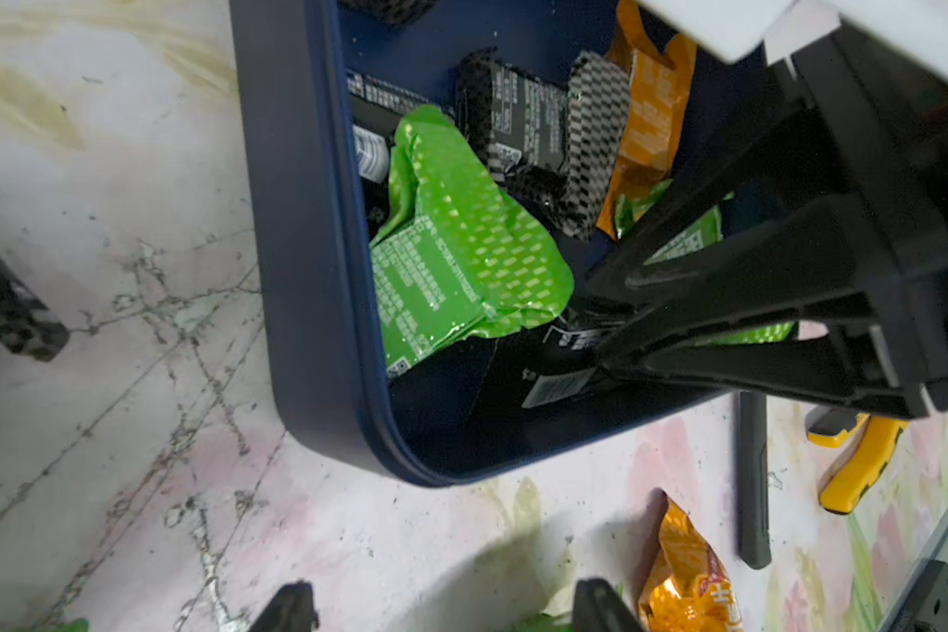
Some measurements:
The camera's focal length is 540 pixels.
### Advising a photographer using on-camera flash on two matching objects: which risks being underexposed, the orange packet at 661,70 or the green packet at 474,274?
The orange packet

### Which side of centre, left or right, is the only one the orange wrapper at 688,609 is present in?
Right

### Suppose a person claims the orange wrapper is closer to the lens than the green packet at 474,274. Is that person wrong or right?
Wrong

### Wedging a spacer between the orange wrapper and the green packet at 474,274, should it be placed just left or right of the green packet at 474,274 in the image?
Right

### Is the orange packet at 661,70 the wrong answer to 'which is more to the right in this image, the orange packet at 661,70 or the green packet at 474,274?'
No

